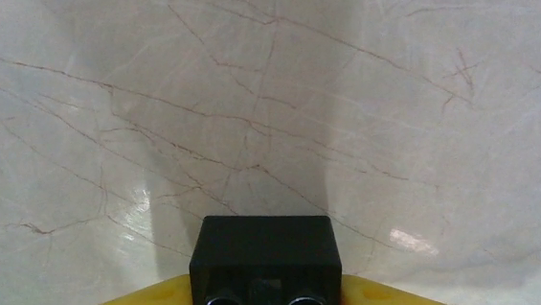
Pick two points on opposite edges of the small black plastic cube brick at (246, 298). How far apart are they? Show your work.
Real span ≈ 3.1 cm
Opposite edges: (192, 298), (340, 298)
Apparent span = 340 - 192 = 148 px
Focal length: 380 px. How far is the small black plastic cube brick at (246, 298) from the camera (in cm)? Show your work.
Distance = focal length · real span / apparent span = 380 · 3.1 / 148 = 8.0 cm
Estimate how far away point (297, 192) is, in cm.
9.1
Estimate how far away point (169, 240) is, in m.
0.097
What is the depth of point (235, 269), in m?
0.078
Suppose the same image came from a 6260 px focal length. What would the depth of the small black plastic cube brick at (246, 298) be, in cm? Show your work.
Distance = focal length · real span / apparent span = 6260 · 3.1 / 148 = 131.1 cm
